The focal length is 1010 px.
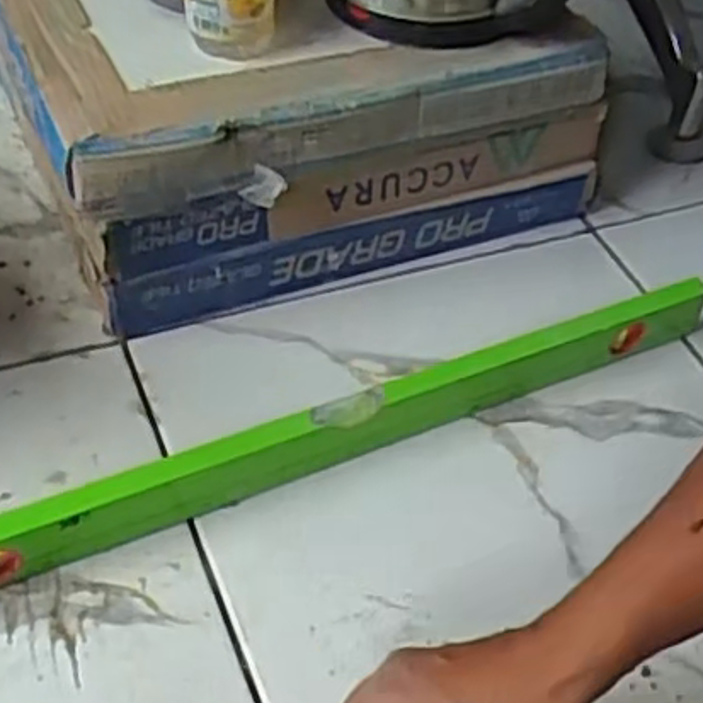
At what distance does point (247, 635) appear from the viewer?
0.582 metres

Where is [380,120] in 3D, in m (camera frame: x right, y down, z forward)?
(0.022, -0.160, 0.714)

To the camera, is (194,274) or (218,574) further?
(194,274)

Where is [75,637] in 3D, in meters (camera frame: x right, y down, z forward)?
(-0.157, 0.164, 0.581)

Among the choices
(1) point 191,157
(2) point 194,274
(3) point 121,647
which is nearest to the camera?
(3) point 121,647

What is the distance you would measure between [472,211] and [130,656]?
432 mm

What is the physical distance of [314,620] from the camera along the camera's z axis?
592 mm

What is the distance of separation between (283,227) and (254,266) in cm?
3.7

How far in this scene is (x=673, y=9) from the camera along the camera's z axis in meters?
1.138

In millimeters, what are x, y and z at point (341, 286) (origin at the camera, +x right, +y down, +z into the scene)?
(-7, -50, 799)

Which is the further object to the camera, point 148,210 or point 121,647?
point 148,210

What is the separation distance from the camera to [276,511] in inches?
25.17

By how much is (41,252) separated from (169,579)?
0.325 meters

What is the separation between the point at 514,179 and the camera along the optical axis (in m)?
0.815

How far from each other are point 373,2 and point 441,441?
31.3 centimetres

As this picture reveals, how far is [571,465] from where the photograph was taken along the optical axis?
2.232ft

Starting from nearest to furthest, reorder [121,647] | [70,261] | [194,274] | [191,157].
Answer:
[121,647]
[191,157]
[194,274]
[70,261]

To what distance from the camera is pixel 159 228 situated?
0.701 meters

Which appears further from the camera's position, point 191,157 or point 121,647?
point 191,157

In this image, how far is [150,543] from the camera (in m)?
0.628

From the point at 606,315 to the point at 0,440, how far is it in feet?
1.396

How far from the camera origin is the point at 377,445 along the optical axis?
0.673m

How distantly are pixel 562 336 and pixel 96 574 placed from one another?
0.349 metres
